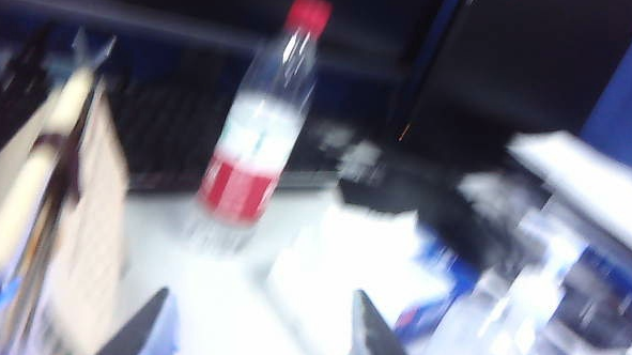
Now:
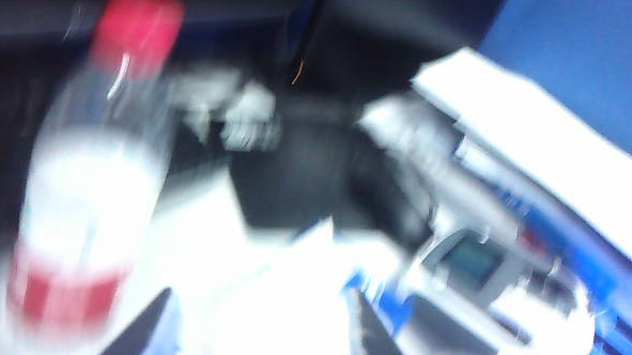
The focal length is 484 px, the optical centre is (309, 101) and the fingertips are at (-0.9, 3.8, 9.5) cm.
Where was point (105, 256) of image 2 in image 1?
[264, 162]
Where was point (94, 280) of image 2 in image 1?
[257, 173]
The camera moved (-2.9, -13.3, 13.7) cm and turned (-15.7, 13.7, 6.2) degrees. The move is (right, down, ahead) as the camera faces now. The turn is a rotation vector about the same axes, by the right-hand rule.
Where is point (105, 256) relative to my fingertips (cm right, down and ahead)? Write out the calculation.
Match in image 1: (264, 162)
Lens distortion: small
Without the rotation = (264, 162) rotated by (15.7, -13.7, -6.2) degrees = (142, 39)
Shift in y = 39 − 256 = -217 px
Pixels from centre = 39 − 101 = -62 px
Depth = (focal length × move down − pixels from centre × move ahead) ÷ shift = (484 × (-13.3) − (-62) × 13.7) ÷ (-217) = (-6437.2 − (-849.4)) ÷ (-217) = -5587.8 ÷ (-217) = 25.8 cm
Right of the camera = (x − centre x) × depth ÷ focal length = (105 − 309) × 25.8 ÷ 484 = -10.9 cm
Down from the camera = (y − centre y) × depth ÷ focal length = (256 − 101) × 25.8 ÷ 484 = 8.3 cm
From the fingertips = (right, down, depth) − fingertips = (-10.9, 8.3, 25.8) − (-0.9, 3.8, 9.5) = (-10.0, 4.5, 16.3) cm
Between the fingers? no
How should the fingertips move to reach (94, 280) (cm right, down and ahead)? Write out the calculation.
Match in image 1: (257, 173)
Lens distortion: small
Without the rotation = (257, 173) rotated by (15.7, -13.7, -6.2) degrees = (136, 51)
Shift in y = 51 − 280 = -229 px
Pixels from centre = 51 − 101 = -50 px
Depth = (focal length × move down − pixels from centre × move ahead) ÷ shift = (484 × (-13.3) − (-50) × 13.7) ÷ (-229) = (-6437.2 − (-685)) ÷ (-229) = -5752.2 ÷ (-229) = 25.1 cm
Right of the camera ≈ -11.1 cm
Down from the camera ≈ 9.2 cm
From the fingertips = (right, down, depth) − fingertips = (-11.1, 9.2, 25.1) − (-0.9, 3.8, 9.5) = (-10.2, 5.4, 15.6) cm
Between the fingers? no
